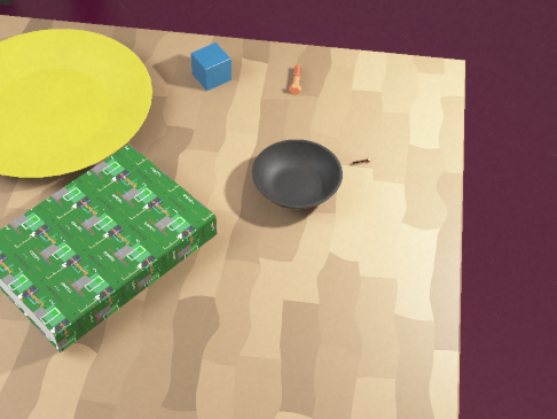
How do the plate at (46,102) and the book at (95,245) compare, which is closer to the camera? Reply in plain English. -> The nearer one is the book.
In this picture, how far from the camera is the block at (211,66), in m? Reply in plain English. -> Depth: 1.089m.
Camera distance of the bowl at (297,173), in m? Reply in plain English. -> Looks like 1.026m.
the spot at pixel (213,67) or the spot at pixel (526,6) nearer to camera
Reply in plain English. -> Looks like the spot at pixel (213,67).
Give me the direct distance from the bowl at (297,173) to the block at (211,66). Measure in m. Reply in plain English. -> I'd say 0.181m.
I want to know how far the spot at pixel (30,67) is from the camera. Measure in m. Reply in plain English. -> 1.126m, roughly.
